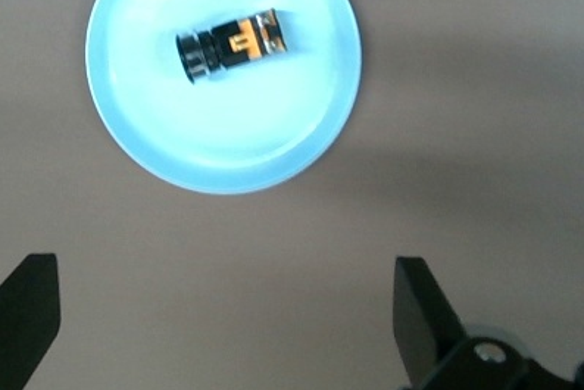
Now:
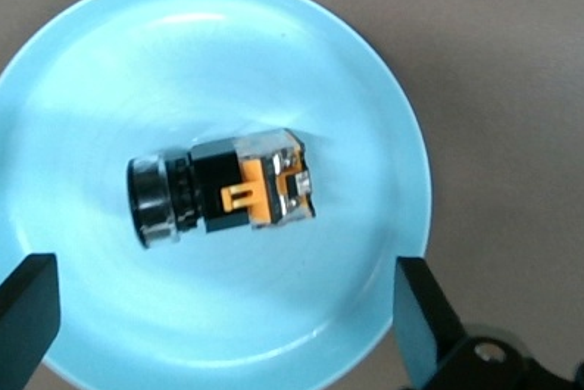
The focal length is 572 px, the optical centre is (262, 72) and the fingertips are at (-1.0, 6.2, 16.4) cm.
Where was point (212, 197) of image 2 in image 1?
[224, 44]
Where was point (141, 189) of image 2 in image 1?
[185, 48]
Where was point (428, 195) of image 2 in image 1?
[357, 39]
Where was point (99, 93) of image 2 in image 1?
[154, 4]
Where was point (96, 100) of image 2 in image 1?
[153, 9]
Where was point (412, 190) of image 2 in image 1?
[347, 36]
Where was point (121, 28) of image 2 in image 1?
out of view
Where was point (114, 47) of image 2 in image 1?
out of view
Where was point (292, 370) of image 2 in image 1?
[289, 158]
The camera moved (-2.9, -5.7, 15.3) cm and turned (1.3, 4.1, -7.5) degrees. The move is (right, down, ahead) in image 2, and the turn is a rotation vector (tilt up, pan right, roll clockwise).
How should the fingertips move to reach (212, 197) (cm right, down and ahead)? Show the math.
Same point in image 1: (224, 44)
Lens distortion: small
With the camera's turn undone = (224, 44) rotated by (-1.3, -4.1, 7.5) degrees = (186, 49)
Disparity in y = 49 - 197 = -148 px
Pixels from centre = 49 - 72 = -23 px
Depth = (focal length * move down - pixels from centre * move ahead) / disparity = (572 * (-5.7) - (-23) * 15.3) / (-148) = (-3260.4 - (-351.9)) / (-148) = -2908.5 / (-148) = 19.7 cm
Right of the camera = (x - centre x) * depth / focal length = (212 - 262) * 19.7 / 572 = -1.7 cm
Down from the camera = (y - centre y) * depth / focal length = (197 - 72) * 19.7 / 572 = 4.3 cm
From the fingertips = (right, down, depth) - fingertips = (-1.7, 4.3, 19.7) - (-1.0, 6.2, 16.4) = (-0.7, -1.9, 3.3) cm
Would the fingertips close on that exact spot? no
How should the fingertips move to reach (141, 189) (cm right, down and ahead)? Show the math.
Same point in image 1: (185, 48)
Lens distortion: small
With the camera's turn undone = (185, 48) rotated by (-1.3, -4.1, 7.5) degrees = (146, 48)
Disparity in y = 48 - 189 = -141 px
Pixels from centre = 48 - 72 = -24 px
Depth = (focal length * move down - pixels from centre * move ahead) / disparity = (572 * (-5.7) - (-24) * 15.3) / (-141) = (-3260.4 - (-367.2)) / (-141) = -2893.2 / (-141) = 20.5 cm
Right of the camera = (x - centre x) * depth / focal length = (141 - 262) * 20.5 / 572 = -4.3 cm
Down from the camera = (y - centre y) * depth / focal length = (189 - 72) * 20.5 / 572 = 4.2 cm
From the fingertips = (right, down, depth) - fingertips = (-4.3, 4.2, 20.5) - (-1.0, 6.2, 16.4) = (-3.3, -2.0, 4.1) cm
Would the fingertips close on that exact spot? no
